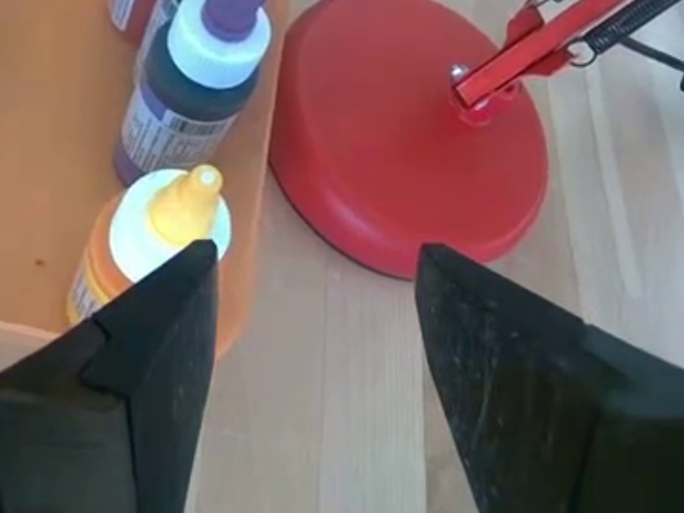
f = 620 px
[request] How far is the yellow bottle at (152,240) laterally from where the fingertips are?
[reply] left: 3.5cm
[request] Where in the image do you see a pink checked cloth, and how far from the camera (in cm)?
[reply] I can't tell, because I don't see any pink checked cloth.
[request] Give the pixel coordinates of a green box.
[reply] This image doesn't seem to have a green box in it.
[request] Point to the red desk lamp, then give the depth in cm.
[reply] (415,151), 27.3cm
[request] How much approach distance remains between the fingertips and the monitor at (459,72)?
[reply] I don't see the monitor anywhere in the frame.
